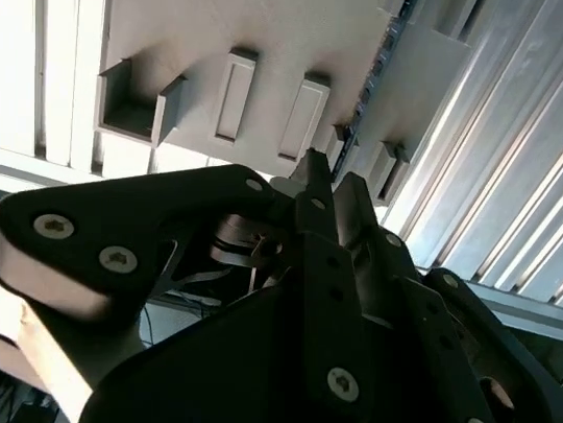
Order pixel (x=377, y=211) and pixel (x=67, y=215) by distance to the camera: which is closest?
Pixel (x=67, y=215).

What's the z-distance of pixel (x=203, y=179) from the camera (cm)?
11 centimetres.

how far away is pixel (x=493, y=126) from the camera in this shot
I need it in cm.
27 centimetres.

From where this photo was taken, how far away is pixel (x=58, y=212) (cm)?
8 centimetres.

